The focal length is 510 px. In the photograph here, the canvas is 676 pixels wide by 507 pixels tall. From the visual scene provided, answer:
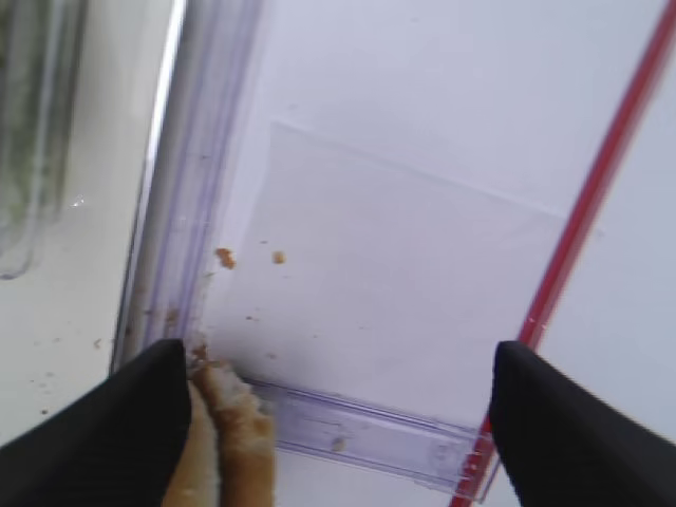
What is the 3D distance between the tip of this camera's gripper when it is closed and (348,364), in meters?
0.140

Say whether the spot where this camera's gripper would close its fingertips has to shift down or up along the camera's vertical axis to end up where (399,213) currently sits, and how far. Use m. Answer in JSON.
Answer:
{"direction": "up", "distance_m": 0.044}

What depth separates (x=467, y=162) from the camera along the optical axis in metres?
0.225

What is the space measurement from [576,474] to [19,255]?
0.248m

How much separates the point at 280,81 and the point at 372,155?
5.0 centimetres

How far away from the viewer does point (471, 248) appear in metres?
0.237

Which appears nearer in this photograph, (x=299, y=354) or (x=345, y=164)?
(x=345, y=164)

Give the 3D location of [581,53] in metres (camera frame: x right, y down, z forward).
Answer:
(0.098, -0.075, 0.211)

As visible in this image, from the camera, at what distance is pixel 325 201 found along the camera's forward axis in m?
0.232

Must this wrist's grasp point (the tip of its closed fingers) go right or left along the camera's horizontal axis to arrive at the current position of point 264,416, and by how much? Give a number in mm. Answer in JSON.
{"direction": "left", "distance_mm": 29}

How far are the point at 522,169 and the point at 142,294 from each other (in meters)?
0.185

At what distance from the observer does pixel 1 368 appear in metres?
0.260

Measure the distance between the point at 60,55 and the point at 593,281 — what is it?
0.804 feet

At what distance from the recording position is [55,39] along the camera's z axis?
19.6cm

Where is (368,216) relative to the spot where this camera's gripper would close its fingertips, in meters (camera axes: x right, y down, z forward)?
(0.013, -0.043, 0.115)

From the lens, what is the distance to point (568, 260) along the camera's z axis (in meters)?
0.237

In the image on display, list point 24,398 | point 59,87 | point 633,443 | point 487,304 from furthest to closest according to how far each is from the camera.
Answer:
point 24,398
point 487,304
point 59,87
point 633,443

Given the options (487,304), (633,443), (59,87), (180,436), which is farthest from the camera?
(487,304)

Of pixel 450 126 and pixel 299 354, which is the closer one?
pixel 450 126

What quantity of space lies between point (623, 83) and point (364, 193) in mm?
115

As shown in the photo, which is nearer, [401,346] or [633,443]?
[633,443]

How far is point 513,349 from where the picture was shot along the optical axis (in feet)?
0.363

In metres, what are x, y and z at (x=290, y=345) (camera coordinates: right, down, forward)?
(-0.025, 0.053, 0.254)

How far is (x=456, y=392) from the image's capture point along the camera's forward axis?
0.258 meters

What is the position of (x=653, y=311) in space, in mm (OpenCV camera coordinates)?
(146, 34, 243)

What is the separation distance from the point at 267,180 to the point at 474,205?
3.67 inches

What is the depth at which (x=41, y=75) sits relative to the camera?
195 mm
